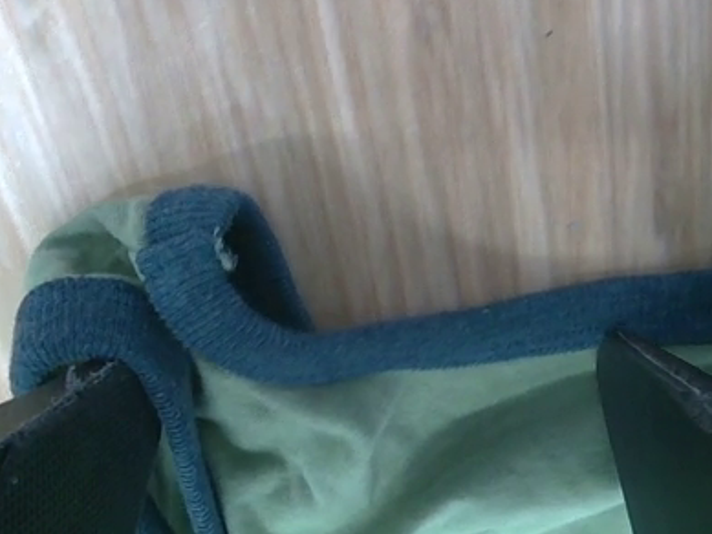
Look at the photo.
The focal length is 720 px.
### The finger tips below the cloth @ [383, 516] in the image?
No.

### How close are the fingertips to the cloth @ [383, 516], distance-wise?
39 mm.

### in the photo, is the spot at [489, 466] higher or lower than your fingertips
Lower.

